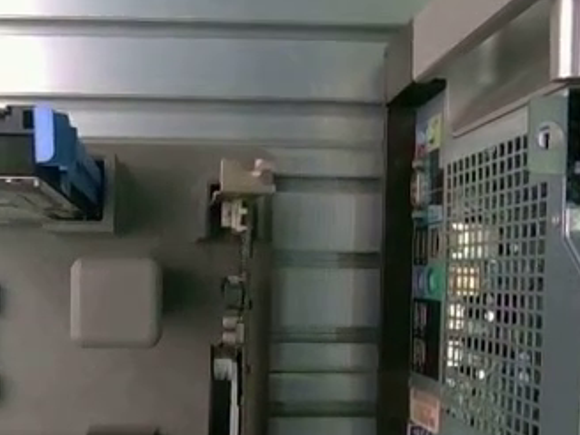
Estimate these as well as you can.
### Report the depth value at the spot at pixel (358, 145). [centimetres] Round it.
38cm

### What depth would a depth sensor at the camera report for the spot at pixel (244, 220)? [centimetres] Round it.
29cm

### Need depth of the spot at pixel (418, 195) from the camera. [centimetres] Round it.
36cm

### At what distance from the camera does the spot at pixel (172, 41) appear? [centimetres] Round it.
37cm

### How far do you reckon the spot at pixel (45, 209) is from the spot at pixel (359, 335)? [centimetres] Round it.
18cm

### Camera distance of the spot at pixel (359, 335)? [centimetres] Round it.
38cm

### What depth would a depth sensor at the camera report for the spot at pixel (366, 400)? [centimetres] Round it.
37cm

